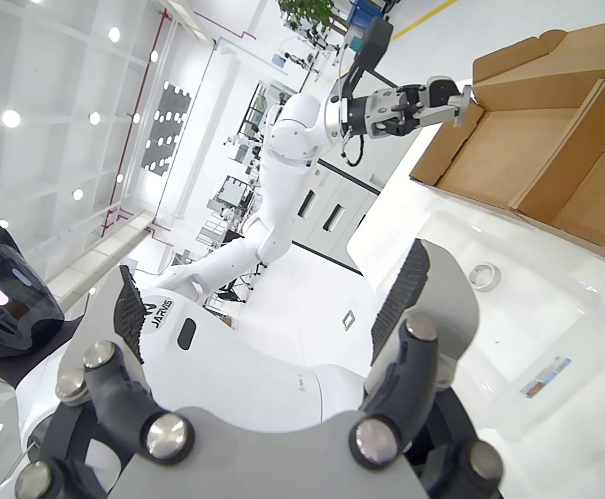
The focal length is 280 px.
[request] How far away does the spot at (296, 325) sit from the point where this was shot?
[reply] 3.33 m.
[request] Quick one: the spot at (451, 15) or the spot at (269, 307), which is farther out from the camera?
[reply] The spot at (269, 307).
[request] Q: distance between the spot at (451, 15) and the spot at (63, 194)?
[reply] 5.64 m.
